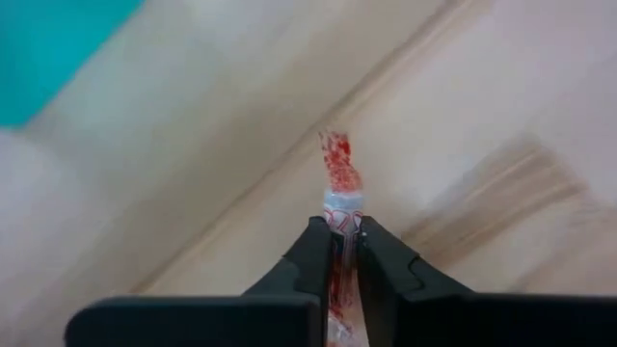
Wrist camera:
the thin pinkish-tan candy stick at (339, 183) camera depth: 110 millimeters
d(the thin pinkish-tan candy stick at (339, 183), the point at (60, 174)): 137 millimeters
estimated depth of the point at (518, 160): 120 millimeters
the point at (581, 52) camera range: 117 millimeters
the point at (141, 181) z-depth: 143 millimeters
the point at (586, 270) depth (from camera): 116 millimeters
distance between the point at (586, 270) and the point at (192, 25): 189 millimeters
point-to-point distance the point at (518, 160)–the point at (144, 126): 159 millimeters
